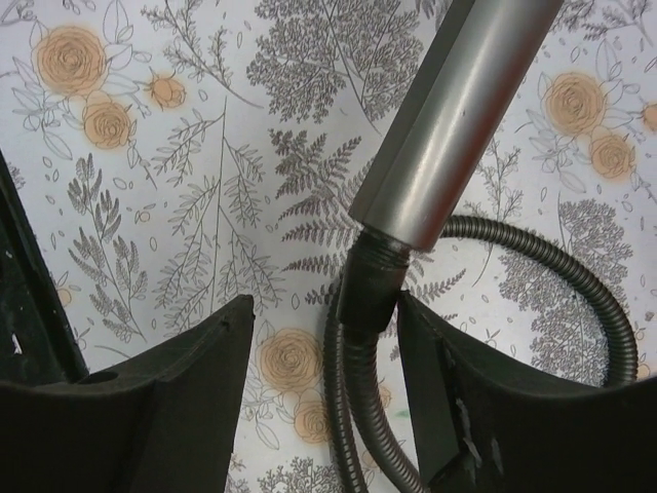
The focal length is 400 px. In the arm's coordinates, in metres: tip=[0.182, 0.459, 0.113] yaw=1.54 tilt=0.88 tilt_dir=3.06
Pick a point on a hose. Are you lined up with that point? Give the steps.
Hose: at (350, 346)
Where the gripper would land, going straight down: (316, 283)
Offset right in the image ≈ 0.010 m
Offset up in the image ≈ -0.017 m
Image right, in the arm's axes = (cos(yaw), sin(yaw)) = (cos(1.54), sin(1.54)) = (0.031, 1.000)
Image up, in the arm's axes = (-sin(yaw), cos(yaw)) = (-1.000, 0.031)
Move = offset right × image right + offset up × image up = 0.010 × (0.031, 1.000) + (-0.017) × (-1.000, 0.031) = (0.017, 0.009) m
New position = tip + move = (0.182, 0.459) + (0.017, 0.009) = (0.199, 0.468) m
Length of the move = √(0.017² + 0.009²) = 0.019 m
Lined up (within 0.02 m)? 0.019 < 0.02, so yes
